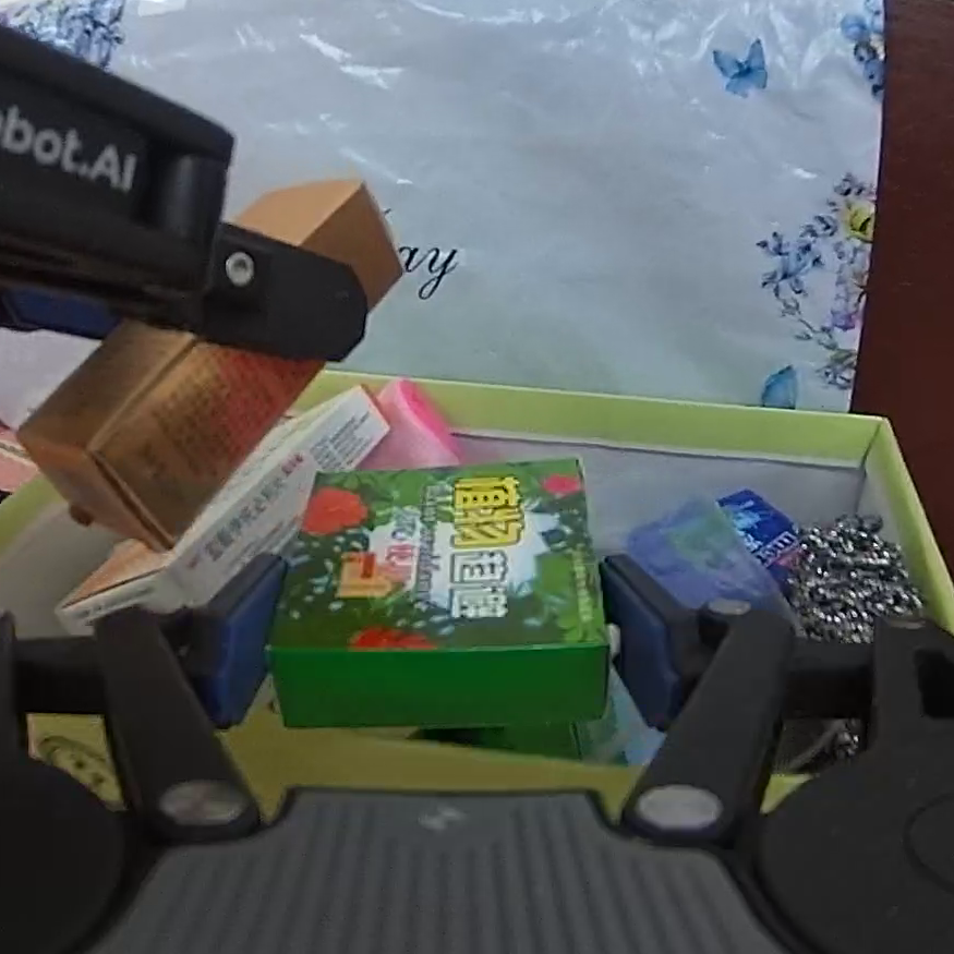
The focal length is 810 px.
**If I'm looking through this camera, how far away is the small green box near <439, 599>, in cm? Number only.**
12.5

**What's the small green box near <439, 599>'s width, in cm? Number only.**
5.1

